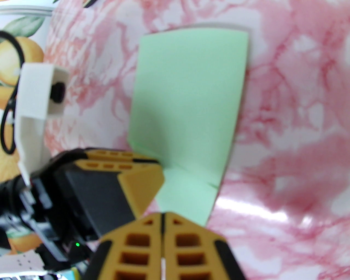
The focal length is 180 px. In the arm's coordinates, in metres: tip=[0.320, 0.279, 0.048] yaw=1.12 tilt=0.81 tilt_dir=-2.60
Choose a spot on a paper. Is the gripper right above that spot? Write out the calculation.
Paper: pixel (189, 104)
Going straight down, the gripper lands at: (211, 196)
Error right in the picture ≈ -0.018 m
Error up in the picture ≈ 0.067 m
Picture right, in the arm's axes = (cos(yaw), sin(yaw)) = (cos(1.12), sin(1.12)) = (0.436, 0.900)
Picture up, in the arm's axes = (-sin(yaw), cos(yaw)) = (-0.900, 0.436)
Move = error right * picture right + error up * picture up = -0.018 * (0.436, 0.900) + 0.067 * (-0.900, 0.436) = (-0.068, 0.013) m
Target = tip + move = (0.320, 0.279) + (-0.068, 0.013) = (0.252, 0.292) m
Distance to move = sqrt((-0.068)^2 + 0.013^2) = 0.069 m
Lined up (within 0.02 m)? 0.069 >= 0.02, so no
